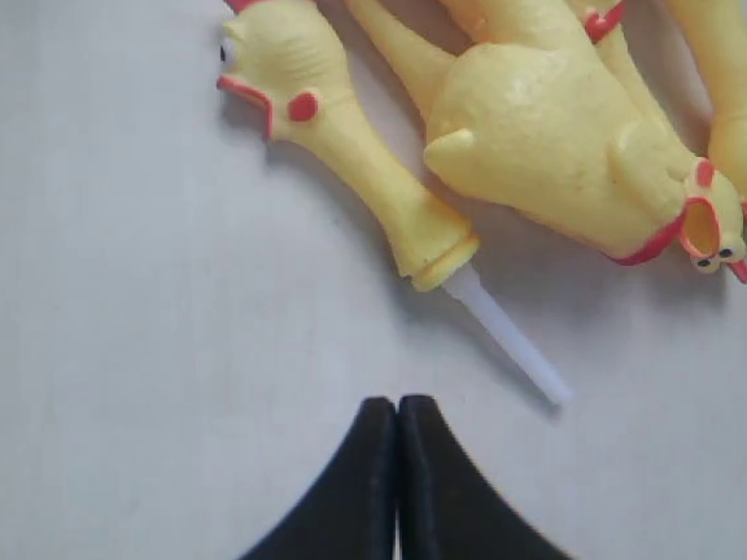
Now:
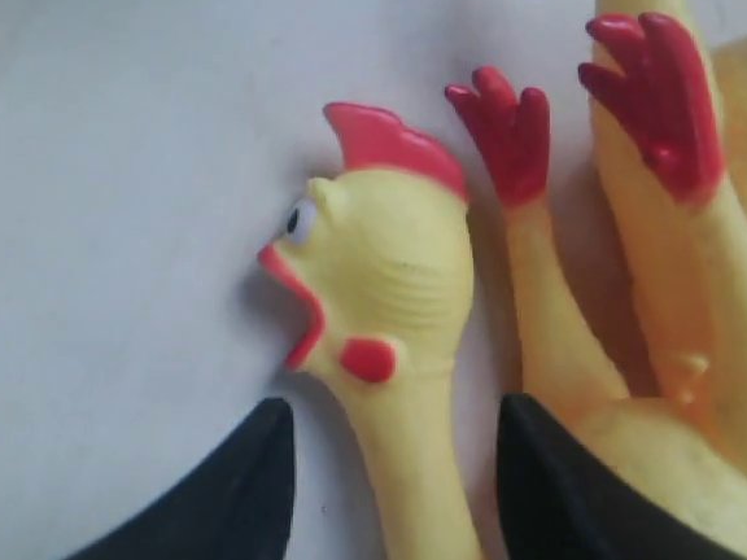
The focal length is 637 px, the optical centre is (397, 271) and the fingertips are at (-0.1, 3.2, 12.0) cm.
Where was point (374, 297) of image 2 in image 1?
[285, 70]
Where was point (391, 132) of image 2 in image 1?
out of view
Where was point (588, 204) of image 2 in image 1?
out of view
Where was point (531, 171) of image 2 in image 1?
out of view
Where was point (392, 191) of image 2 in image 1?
[264, 8]
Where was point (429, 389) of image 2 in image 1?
[344, 108]
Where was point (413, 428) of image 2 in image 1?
[347, 133]
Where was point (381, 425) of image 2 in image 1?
[329, 140]
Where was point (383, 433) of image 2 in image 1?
[332, 143]
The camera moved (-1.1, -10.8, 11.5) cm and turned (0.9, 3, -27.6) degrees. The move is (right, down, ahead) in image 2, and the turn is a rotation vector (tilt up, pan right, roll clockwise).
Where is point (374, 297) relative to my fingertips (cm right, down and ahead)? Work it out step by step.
Match in image 1: (285, 70)
Lens distortion: small
Without the rotation = (285, 70) rotated by (-0.9, -3, 27.6) degrees = (356, 42)
Shift in y = 42 - 297 = -255 px
Pixels from centre = 42 - 271 = -229 px
Depth = (focal length * move down - pixels from centre * move ahead) / shift = (637 * (-10.8) - (-229) * 11.5) / (-255) = (-6879.6 - (-2633.5)) / (-255) = -4246.1 / (-255) = 16.7 cm
Right of the camera = (x - centre x) * depth / focal length = (374 - 397) * 16.7 / 637 = -0.6 cm
Down from the camera = (y - centre y) * depth / focal length = (297 - 271) * 16.7 / 637 = 0.7 cm
Offset = (right, down, depth) - fingertips = (-0.6, 0.7, 16.7) - (-0.1, 3.2, 12.0) = (-0.5, -2.5, 4.7) cm
If I closed now, would that point be between the fingertips? no
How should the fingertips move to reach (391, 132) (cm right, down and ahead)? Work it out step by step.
Match in image 1: out of view, so can't triangulate
Depth by eye: about 16.8 cm
Right of the camera = (x - centre x) * depth / focal length = (391 - 397) * 16.8 / 637 = -0.2 cm
Down from the camera = (y - centre y) * depth / focal length = (132 - 271) * 16.8 / 637 = -3.7 cm
Offset = (right, down, depth) - fingertips = (-0.2, -3.7, 16.8) - (-0.1, 3.2, 12.0) = (-0.1, -6.9, 4.8) cm
If I closed now, would that point be between the fingertips? no
